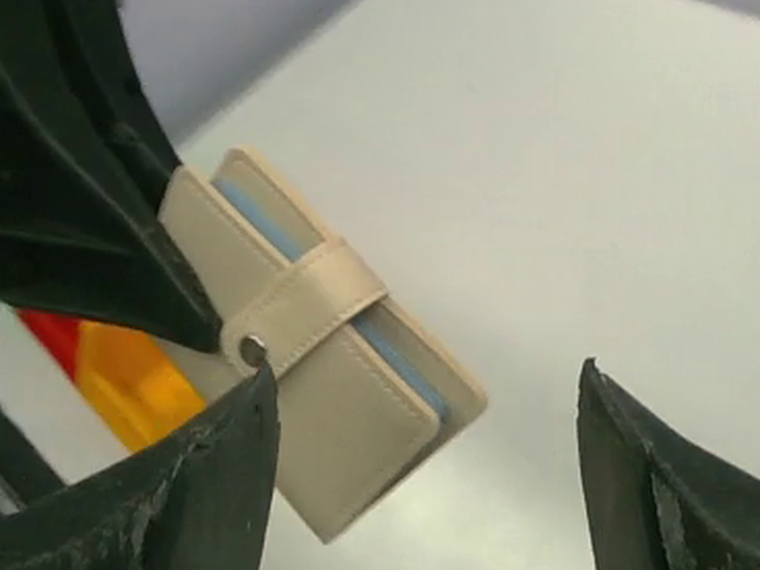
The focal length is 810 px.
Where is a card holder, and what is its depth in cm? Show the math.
Position in the image: (378, 395)
Opposite edges: (170, 189), (408, 472)
Apparent size = sqrt((408 - 170)**2 + (472 - 189)**2) = 370 px
Actual size ~ 10.5 cm
Depth = focal length * actual size / apparent size = 810 * 10.5 / 370 = 23.0 cm
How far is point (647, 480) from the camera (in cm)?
9.4
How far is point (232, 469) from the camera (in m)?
0.12
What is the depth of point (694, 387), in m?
0.56
